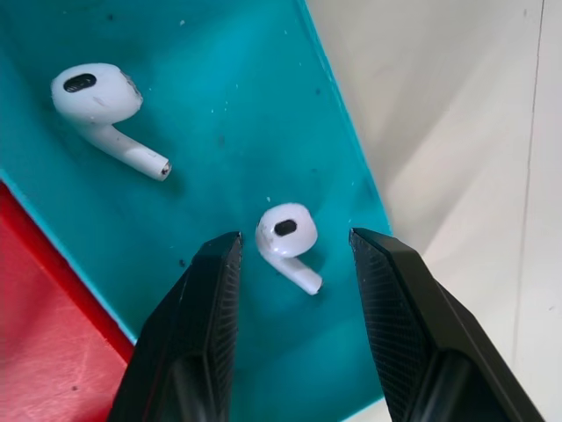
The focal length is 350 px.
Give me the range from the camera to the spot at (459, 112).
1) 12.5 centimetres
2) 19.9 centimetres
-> 1)
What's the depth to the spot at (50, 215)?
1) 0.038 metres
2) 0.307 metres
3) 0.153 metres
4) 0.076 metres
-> 4)
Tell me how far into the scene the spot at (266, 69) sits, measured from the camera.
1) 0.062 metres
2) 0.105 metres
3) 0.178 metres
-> 2)
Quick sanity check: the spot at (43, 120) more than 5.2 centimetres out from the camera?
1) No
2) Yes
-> 2)
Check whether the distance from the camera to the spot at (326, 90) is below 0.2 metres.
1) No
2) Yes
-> 2)
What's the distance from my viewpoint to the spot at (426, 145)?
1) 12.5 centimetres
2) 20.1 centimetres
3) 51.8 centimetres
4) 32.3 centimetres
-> 1)
